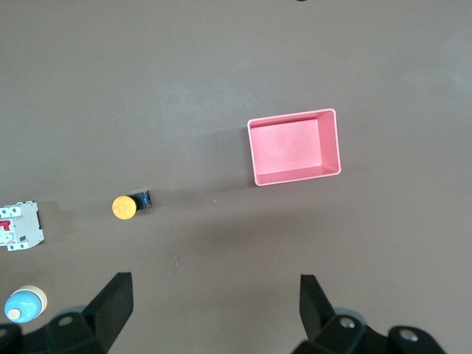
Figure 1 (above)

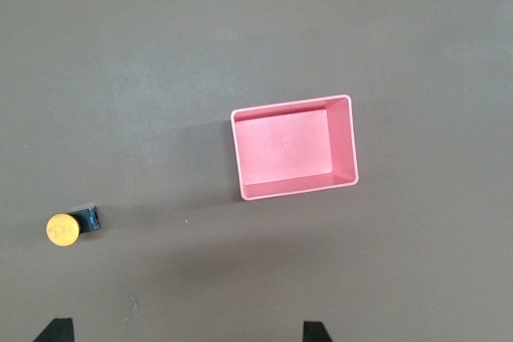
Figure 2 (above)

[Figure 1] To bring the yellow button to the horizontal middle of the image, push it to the right.
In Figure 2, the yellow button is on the left.
